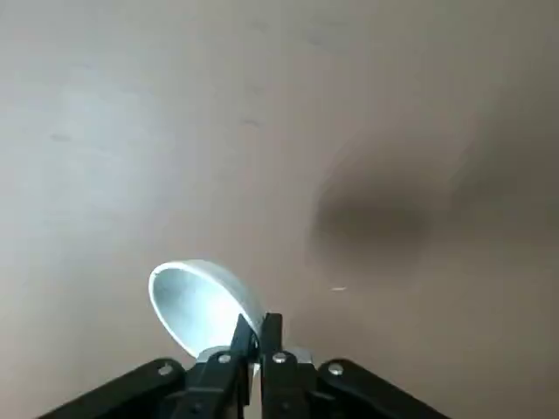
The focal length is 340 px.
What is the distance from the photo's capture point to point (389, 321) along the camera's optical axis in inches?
9.63

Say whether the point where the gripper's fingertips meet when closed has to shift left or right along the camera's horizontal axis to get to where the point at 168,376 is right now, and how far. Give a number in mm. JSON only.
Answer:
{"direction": "left", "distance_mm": 25}

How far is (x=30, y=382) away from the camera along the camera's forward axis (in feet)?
1.137

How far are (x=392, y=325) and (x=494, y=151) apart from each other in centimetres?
13.5

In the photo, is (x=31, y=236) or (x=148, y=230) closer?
(x=148, y=230)

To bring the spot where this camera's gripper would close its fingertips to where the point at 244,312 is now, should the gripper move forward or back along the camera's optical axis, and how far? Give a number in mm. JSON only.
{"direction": "back", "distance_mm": 18}

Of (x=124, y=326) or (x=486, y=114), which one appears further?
(x=124, y=326)

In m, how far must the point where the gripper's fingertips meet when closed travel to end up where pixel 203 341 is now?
0.038

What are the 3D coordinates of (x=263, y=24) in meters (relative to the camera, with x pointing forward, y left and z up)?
(0.194, 0.010, 0.108)

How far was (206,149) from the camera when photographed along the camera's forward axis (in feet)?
0.743

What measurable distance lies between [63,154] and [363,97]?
217mm

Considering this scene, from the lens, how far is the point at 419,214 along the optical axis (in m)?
0.214

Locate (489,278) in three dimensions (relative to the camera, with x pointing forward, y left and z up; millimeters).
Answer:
(220, -137, -44)

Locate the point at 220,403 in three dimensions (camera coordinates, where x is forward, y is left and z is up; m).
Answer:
(0.081, 0.014, -0.047)

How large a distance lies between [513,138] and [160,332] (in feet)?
0.963

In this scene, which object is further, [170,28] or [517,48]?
[170,28]

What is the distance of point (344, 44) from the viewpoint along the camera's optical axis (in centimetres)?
19.0

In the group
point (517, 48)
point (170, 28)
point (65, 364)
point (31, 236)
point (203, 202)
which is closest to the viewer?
point (517, 48)

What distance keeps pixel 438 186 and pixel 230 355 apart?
16.1cm

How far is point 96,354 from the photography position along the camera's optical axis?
31.5 centimetres

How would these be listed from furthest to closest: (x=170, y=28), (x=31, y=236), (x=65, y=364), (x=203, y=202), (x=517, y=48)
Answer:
(x=65, y=364)
(x=31, y=236)
(x=203, y=202)
(x=170, y=28)
(x=517, y=48)

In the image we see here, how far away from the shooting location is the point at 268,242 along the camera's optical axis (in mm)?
241

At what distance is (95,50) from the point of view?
217mm

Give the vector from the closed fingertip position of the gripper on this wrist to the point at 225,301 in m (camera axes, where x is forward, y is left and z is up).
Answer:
(0.014, 0.019, 0.009)

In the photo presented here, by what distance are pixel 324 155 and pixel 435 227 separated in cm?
8.4

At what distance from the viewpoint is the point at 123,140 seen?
0.235 metres

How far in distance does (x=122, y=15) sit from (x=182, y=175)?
0.105 meters
